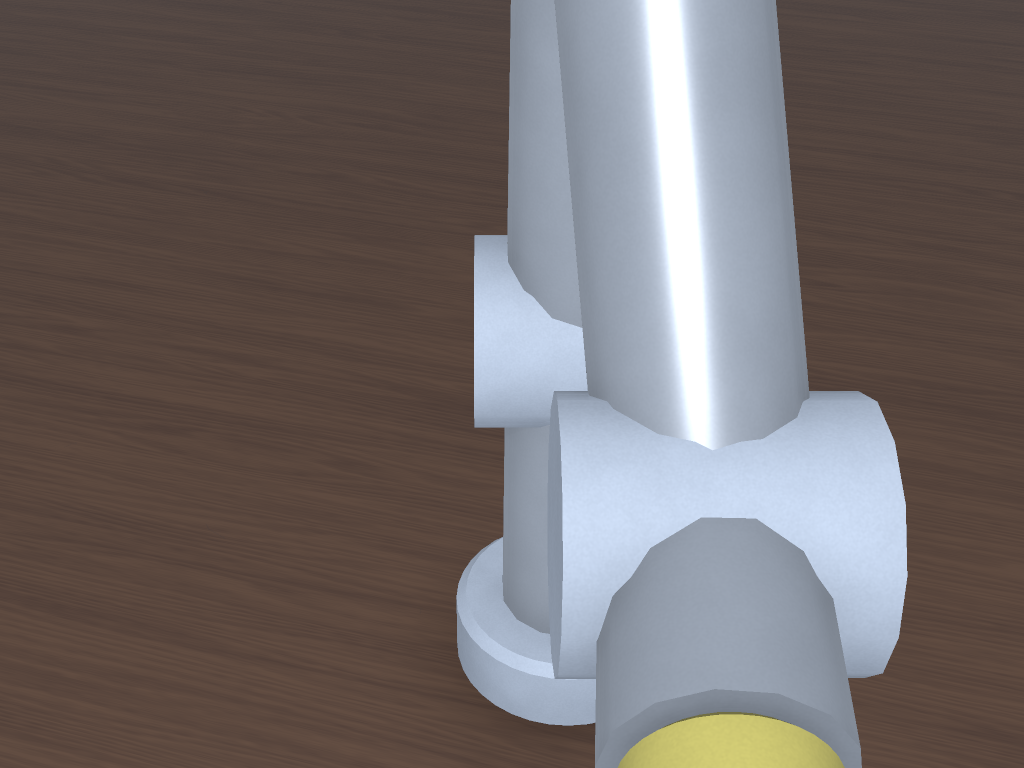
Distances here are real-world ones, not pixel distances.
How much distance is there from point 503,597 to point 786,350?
26.3 cm

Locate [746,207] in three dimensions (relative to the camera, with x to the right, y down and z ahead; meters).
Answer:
(0.053, -0.040, 0.291)

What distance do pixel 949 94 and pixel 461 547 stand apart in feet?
2.23

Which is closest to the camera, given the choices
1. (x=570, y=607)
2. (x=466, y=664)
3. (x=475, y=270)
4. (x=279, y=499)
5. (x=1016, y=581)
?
(x=570, y=607)

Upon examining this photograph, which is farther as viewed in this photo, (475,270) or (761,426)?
(475,270)

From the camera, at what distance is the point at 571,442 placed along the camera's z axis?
28.8 centimetres

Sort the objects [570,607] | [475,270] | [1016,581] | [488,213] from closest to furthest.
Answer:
1. [570,607]
2. [475,270]
3. [1016,581]
4. [488,213]

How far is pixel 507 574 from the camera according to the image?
0.52m

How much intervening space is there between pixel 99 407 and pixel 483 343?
1.128 feet

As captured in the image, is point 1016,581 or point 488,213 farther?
point 488,213

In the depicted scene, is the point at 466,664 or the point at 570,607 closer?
the point at 570,607

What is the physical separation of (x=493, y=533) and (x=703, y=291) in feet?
1.14

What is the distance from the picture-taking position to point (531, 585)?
0.51m

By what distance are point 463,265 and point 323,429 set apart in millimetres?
189

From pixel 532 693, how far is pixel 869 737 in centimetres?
13.8

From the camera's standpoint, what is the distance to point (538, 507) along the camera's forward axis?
1.585 feet

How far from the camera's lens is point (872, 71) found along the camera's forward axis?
3.646 feet

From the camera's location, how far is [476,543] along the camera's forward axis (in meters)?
0.61

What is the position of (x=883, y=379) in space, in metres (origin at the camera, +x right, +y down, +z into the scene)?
(0.210, -0.003, 0.730)

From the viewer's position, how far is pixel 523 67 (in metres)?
0.38

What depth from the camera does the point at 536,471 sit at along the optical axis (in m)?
0.47

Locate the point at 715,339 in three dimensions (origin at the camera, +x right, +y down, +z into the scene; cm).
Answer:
(4.5, -1.0, 28.8)

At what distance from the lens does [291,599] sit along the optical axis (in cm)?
58.1
